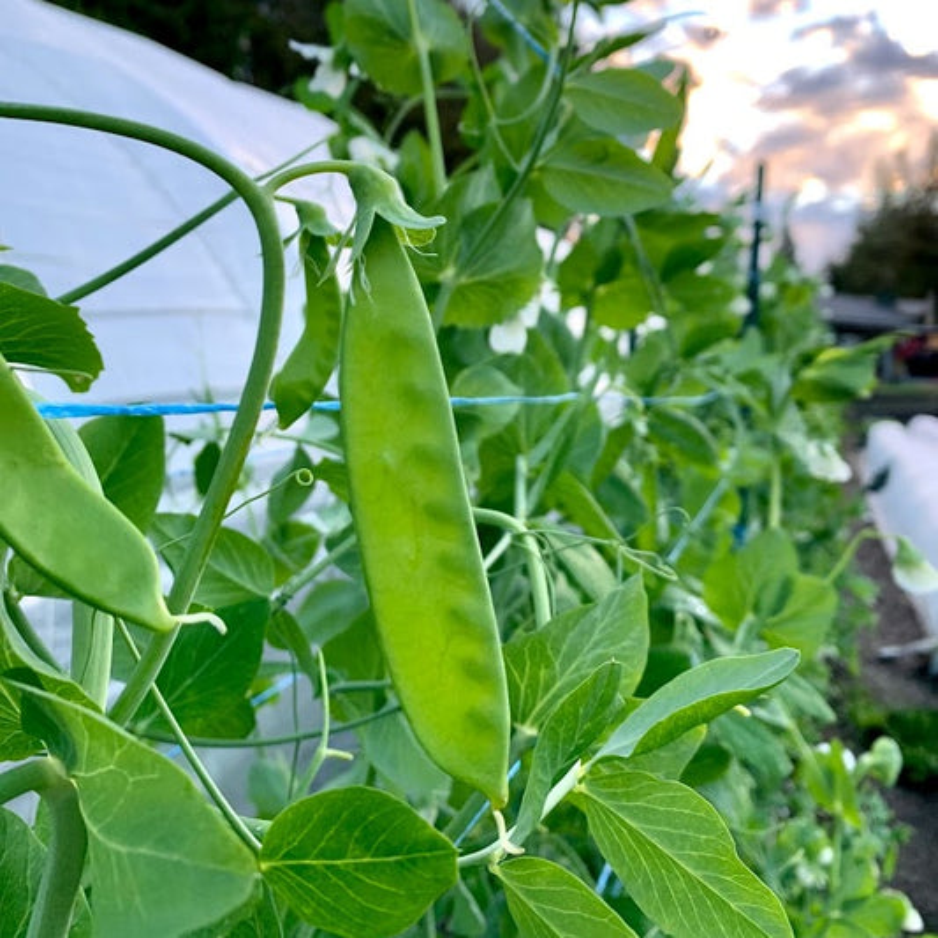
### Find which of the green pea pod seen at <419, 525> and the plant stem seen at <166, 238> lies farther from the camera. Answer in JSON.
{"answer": "plant stem"}

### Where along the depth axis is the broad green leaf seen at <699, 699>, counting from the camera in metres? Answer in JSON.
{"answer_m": 0.266}

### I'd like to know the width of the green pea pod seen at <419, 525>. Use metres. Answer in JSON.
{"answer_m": 0.016}

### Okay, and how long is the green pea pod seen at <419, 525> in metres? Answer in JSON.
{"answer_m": 0.089}

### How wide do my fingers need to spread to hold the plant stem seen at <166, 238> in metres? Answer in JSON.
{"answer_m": 0.002}

